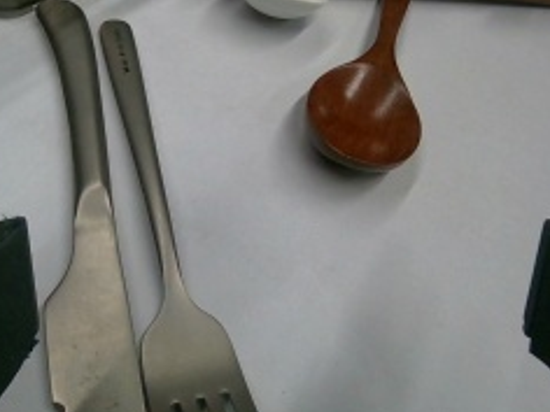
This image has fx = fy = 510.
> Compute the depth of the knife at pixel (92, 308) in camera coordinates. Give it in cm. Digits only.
12.6
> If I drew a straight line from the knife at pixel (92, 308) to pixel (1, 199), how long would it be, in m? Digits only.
0.047
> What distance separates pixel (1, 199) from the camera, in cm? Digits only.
14.2
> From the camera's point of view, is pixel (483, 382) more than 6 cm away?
yes
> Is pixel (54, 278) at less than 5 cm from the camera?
no
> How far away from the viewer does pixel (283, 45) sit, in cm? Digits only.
21.9
